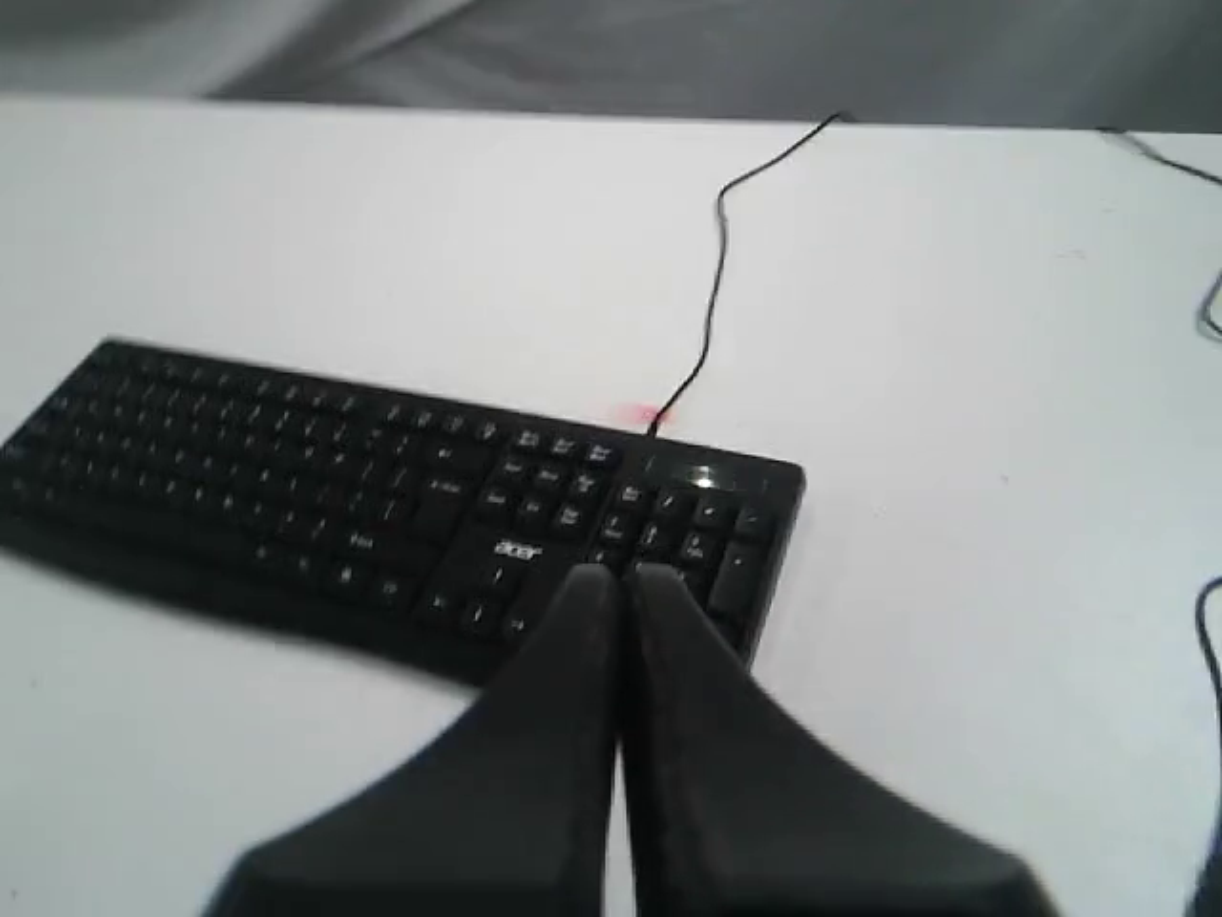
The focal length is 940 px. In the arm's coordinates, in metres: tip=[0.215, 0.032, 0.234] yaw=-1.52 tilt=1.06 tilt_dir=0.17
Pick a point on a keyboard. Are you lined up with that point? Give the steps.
Keyboard: pixel (401, 526)
Spot straight below the gripper: below the picture
Error right in the picture: about -0.141 m
Error up in the picture: about 0.191 m
Picture right, in the arm's axes = (cos(yaw), sin(yaw)) = (cos(-1.52), sin(-1.52)) = (0.051, -0.999)
Picture up, in the arm's axes = (-sin(yaw), cos(yaw)) = (0.999, 0.051)
Move = error right * picture right + error up * picture up = -0.141 * (0.051, -0.999) + 0.191 * (0.999, 0.051) = (0.184, 0.151) m
New position = tip + move = (0.215, 0.032) + (0.184, 0.151) = (0.399, 0.183) m
Distance to move = sqrt(0.184^2 + 0.151^2) = 0.238 m
Lined up (within 0.02 m)? 0.238 >= 0.02, so no
